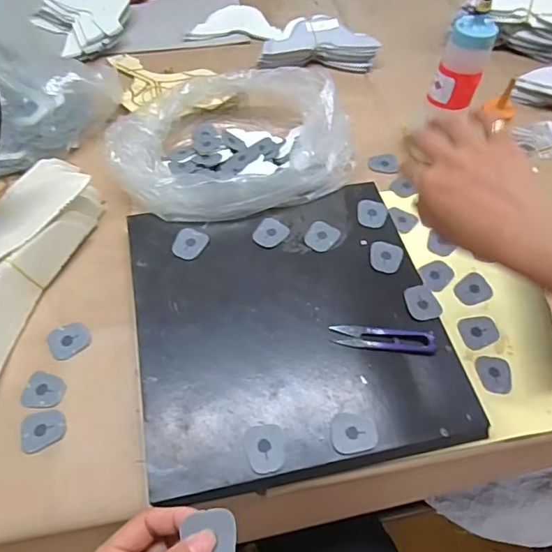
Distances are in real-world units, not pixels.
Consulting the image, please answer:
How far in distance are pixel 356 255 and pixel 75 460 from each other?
13.30 inches

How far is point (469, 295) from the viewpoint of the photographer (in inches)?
20.82

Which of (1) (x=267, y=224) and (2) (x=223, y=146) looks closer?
(1) (x=267, y=224)

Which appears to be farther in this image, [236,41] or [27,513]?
[236,41]

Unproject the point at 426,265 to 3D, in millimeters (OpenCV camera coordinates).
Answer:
(170, -12, 543)

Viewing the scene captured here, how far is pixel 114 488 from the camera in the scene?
0.413 metres

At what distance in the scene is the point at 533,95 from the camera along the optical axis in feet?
2.302

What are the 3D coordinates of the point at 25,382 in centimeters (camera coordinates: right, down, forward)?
(-23.8, 10.1, 45.4)

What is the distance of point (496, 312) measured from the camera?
515 millimetres

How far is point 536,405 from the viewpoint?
0.462 metres

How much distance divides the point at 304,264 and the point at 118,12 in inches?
21.95

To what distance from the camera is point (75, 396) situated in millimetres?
450

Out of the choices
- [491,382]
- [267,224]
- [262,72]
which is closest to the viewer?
[491,382]

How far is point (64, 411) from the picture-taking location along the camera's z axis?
0.442 metres

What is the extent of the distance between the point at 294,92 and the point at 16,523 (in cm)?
53.0

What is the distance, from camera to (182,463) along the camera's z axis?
402 mm

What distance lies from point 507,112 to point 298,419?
0.400m

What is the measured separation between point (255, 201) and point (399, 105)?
304mm

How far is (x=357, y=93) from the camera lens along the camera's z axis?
28.54 inches

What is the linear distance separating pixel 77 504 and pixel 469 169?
0.409 m

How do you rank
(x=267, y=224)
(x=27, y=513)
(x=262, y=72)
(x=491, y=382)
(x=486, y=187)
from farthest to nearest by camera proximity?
1. (x=262, y=72)
2. (x=267, y=224)
3. (x=491, y=382)
4. (x=27, y=513)
5. (x=486, y=187)

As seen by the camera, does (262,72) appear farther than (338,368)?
Yes

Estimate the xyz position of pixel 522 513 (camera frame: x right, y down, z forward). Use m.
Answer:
(0.425, 0.410, 0.840)
